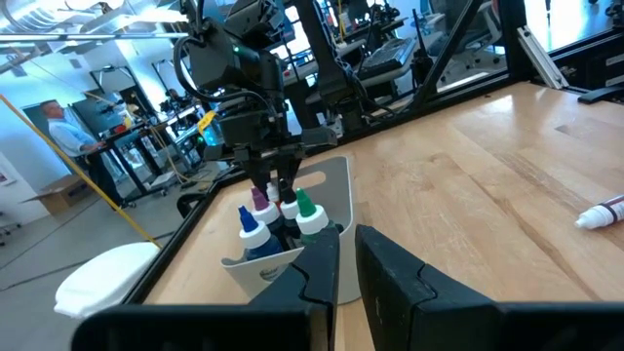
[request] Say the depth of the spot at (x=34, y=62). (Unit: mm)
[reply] Somewhere near 4165 millimeters.
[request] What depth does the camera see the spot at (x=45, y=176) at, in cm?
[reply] Estimated at 502.8 centimeters.
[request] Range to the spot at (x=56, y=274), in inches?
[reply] Around 117.9 inches.
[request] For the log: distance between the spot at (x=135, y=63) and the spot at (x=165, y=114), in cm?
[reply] About 102.9 centimeters.
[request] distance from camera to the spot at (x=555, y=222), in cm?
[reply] Estimated at 29.8 centimeters.
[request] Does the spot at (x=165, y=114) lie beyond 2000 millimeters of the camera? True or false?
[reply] True
